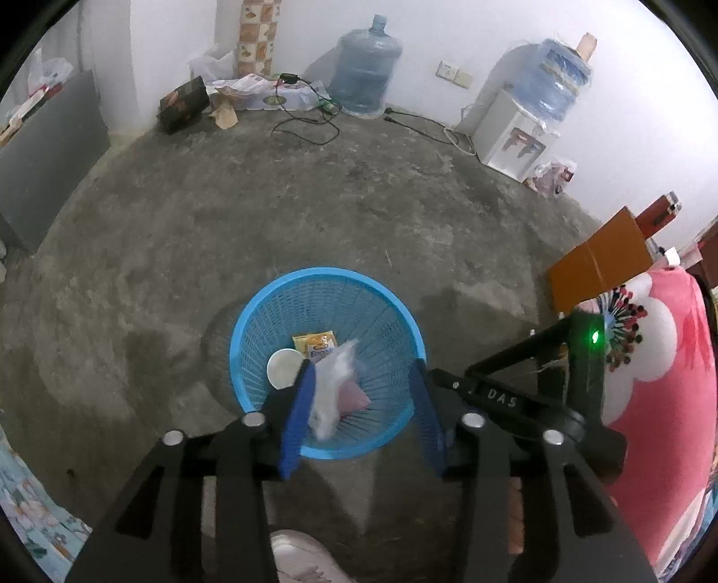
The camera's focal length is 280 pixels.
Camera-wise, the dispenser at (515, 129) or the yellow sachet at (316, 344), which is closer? I'd say the yellow sachet.
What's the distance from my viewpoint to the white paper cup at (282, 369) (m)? Its depth is about 0.429m.
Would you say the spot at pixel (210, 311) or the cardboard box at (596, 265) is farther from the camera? The cardboard box at (596, 265), it's more distant.
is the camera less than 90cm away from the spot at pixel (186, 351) Yes.
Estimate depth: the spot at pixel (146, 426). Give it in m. 0.381m, roughly.
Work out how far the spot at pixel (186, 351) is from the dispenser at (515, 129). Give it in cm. Around 136.7cm, point to point.
